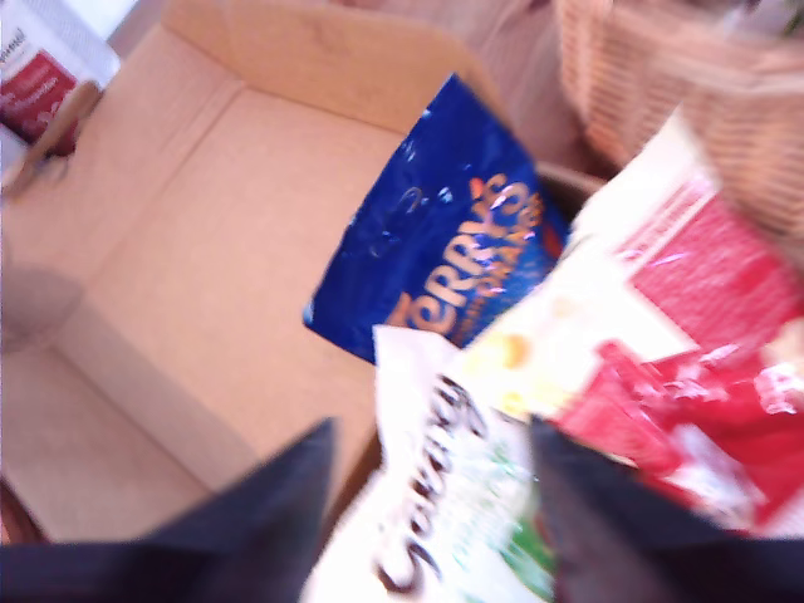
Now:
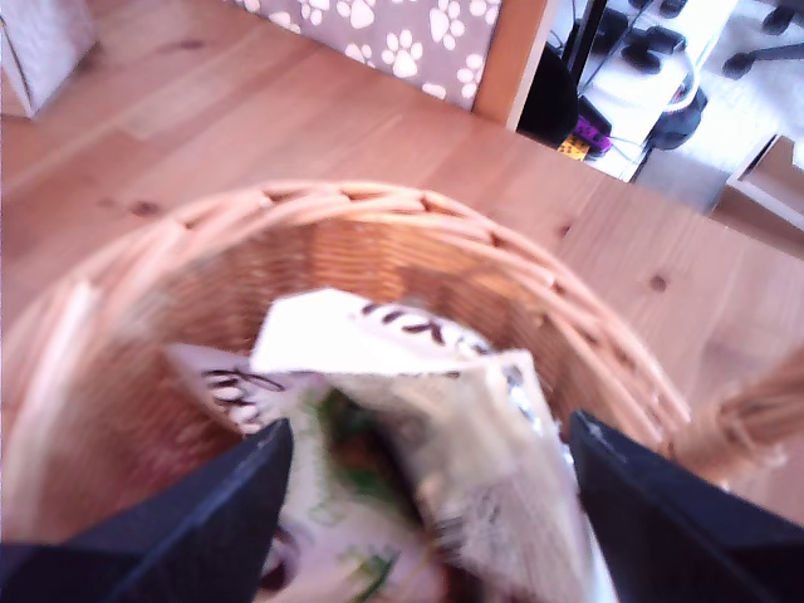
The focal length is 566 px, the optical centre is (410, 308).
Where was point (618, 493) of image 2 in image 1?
on the gripper
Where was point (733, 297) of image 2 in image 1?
out of view
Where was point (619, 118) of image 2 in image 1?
out of view
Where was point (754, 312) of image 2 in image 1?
out of view
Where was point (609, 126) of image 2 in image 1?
out of view
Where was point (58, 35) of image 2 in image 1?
out of view
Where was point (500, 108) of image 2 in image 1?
out of view
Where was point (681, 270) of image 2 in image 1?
out of view
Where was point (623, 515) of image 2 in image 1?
on the gripper
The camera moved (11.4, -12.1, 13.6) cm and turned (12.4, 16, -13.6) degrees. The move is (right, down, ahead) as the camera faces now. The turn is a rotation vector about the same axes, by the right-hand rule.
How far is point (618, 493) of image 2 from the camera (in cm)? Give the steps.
Match in image 1: it moves with the camera, so can't triangulate
Depth by eye ≈ 10.6 cm
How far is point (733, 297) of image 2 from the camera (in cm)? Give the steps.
Match in image 1: out of view, so can't triangulate
Depth by eye ≈ 32.6 cm
